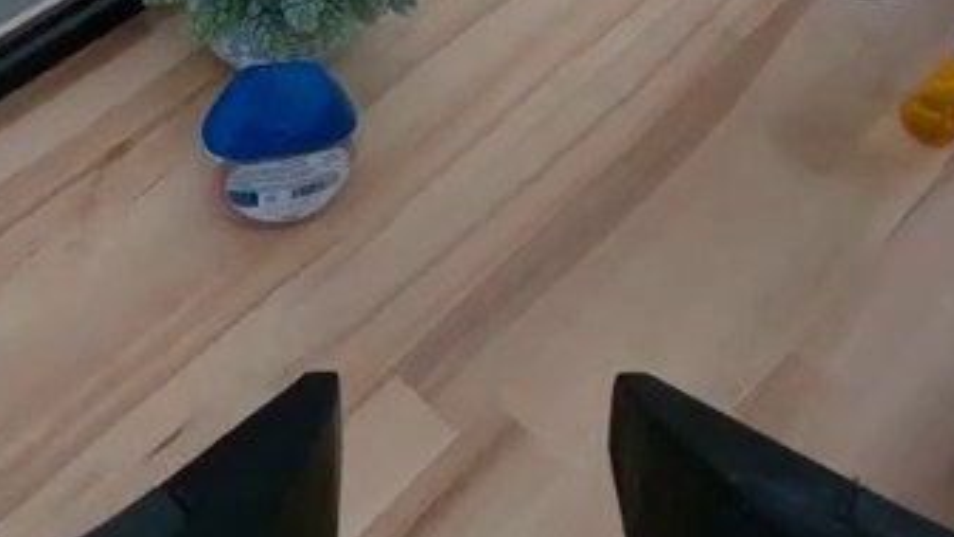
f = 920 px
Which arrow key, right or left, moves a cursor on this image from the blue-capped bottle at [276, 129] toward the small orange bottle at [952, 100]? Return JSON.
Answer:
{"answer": "right"}
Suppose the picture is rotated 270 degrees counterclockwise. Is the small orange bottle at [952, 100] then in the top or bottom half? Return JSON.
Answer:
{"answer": "bottom"}
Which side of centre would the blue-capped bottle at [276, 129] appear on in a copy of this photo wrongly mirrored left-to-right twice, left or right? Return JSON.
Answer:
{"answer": "left"}
